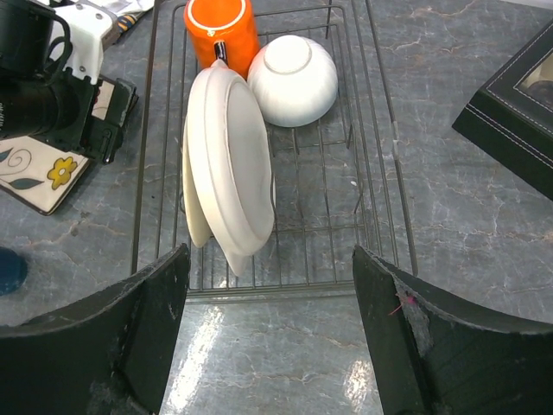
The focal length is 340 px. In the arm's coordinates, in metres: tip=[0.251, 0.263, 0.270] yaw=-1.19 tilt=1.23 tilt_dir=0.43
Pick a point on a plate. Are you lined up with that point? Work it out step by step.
Plate: pixel (227, 131)
Where the gripper would land if lowered straight down: (301, 305)
Error right in the picture ≈ -0.044 m
Error up in the picture ≈ 0.117 m
Picture right, in the arm's axes = (cos(yaw), sin(yaw)) = (cos(-1.19), sin(-1.19)) = (0.372, -0.928)
Picture up, in the arm's axes = (-sin(yaw), cos(yaw)) = (0.928, 0.372)
Move = error right · picture right + error up · picture up = -0.044 · (0.372, -0.928) + 0.117 · (0.928, 0.372) = (0.092, 0.084) m
New position = tip + move = (0.251, 0.263) + (0.092, 0.084) = (0.343, 0.347) m
Length of the move = √(0.092² + 0.084²) = 0.125 m
Lined up (within 0.02 m)? 0.125 ≥ 0.02, so no
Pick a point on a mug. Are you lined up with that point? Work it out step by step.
Mug: pixel (213, 22)
Where the gripper would land if lowered straight down: (301, 305)
Error right in the picture ≈ -0.085 m
Error up in the picture ≈ 0.310 m
Picture right, in the arm's axes = (cos(yaw), sin(yaw)) = (cos(-1.19), sin(-1.19)) = (0.372, -0.928)
Picture up, in the arm's axes = (-sin(yaw), cos(yaw)) = (0.928, 0.372)
Move = error right · picture right + error up · picture up = -0.085 · (0.372, -0.928) + 0.310 · (0.928, 0.372) = (0.256, 0.194) m
New position = tip + move = (0.251, 0.263) + (0.256, 0.194) = (0.507, 0.457) m
Length of the move = √(0.256² + 0.194²) = 0.321 m
Lined up (within 0.02 m)? 0.321 ≥ 0.02, so no
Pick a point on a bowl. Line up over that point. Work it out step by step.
Bowl: pixel (292, 78)
Where the gripper would land if lowered straight down: (301, 305)
Error right in the picture ≈ 0.003 m
Error up in the picture ≈ 0.243 m
Picture right, in the arm's axes = (cos(yaw), sin(yaw)) = (cos(-1.19), sin(-1.19)) = (0.372, -0.928)
Picture up, in the arm's axes = (-sin(yaw), cos(yaw)) = (0.928, 0.372)
Move = error right · picture right + error up · picture up = 0.003 · (0.372, -0.928) + 0.243 · (0.928, 0.372) = (0.227, 0.088) m
New position = tip + move = (0.251, 0.263) + (0.227, 0.088) = (0.478, 0.351) m
Length of the move = √(0.227² + 0.088²) = 0.243 m
Already lined up (within 0.02 m)? 0.243 ≥ 0.02, so no
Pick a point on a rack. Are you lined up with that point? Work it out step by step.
Rack: pixel (340, 199)
Where the gripper would land if lowered straight down: (301, 305)
Error right in the picture ≈ 0.053 m
Error up in the picture ≈ 0.125 m
Picture right, in the arm's axes = (cos(yaw), sin(yaw)) = (cos(-1.19), sin(-1.19)) = (0.372, -0.928)
Picture up, in the arm's axes = (-sin(yaw), cos(yaw)) = (0.928, 0.372)
Move = error right · picture right + error up · picture up = 0.053 · (0.372, -0.928) + 0.125 · (0.928, 0.372) = (0.136, -0.003) m
New position = tip + move = (0.251, 0.263) + (0.136, -0.003) = (0.387, 0.260) m
Length of the move = √(0.136² + (-0.003)²) = 0.136 m
Lined up (within 0.02 m)? 0.136 ≥ 0.02, so no
